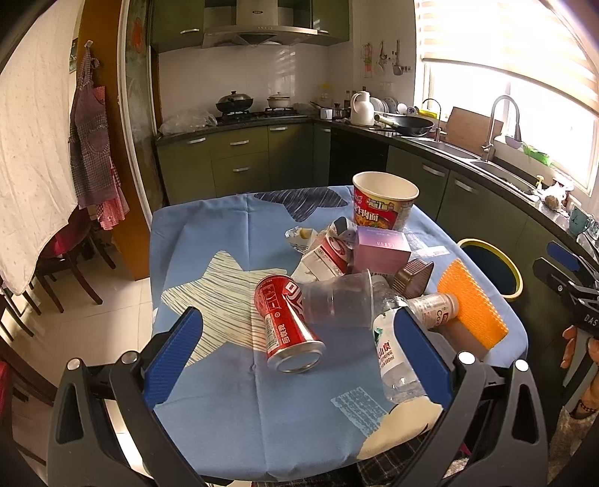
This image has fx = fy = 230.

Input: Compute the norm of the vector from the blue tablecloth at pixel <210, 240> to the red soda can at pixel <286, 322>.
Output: Approx. 29.1 centimetres.
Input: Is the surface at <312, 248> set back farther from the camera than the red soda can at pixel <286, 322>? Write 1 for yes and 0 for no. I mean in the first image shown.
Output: 1
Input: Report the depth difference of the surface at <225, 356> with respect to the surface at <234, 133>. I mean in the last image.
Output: Approx. -129.7 centimetres.
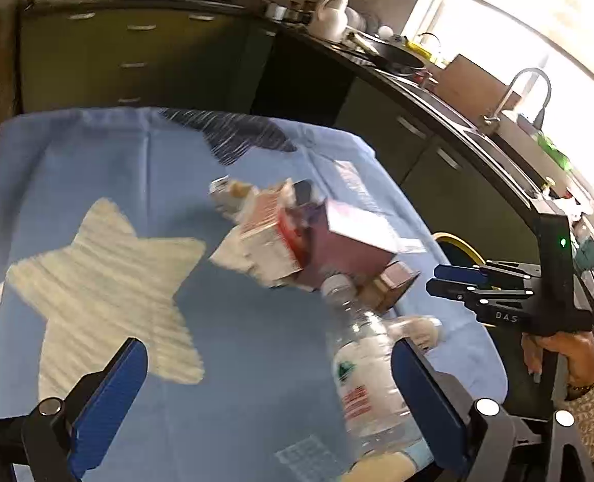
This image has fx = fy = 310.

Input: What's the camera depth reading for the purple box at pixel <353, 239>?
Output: Approx. 28.5 centimetres.
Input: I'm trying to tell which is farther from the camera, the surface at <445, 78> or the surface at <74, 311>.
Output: The surface at <445, 78>.
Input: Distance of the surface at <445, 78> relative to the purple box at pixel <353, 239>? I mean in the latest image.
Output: Approx. 141.1 centimetres.
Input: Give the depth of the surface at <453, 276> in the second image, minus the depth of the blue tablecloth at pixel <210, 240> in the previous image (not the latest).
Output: -12.9 centimetres.
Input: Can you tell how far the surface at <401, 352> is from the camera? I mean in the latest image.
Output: Approx. 10.4 centimetres.
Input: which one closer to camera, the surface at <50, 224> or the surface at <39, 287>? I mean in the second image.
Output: The surface at <39, 287>.
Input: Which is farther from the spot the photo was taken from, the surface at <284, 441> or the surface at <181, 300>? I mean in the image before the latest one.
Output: The surface at <181, 300>.
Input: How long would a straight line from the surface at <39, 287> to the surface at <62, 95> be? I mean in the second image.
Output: Approx. 159.6 centimetres.
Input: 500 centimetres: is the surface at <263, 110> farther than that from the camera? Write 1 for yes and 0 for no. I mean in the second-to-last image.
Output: 0
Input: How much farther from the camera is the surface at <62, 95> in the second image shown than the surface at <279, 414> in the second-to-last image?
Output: 97.8 centimetres.
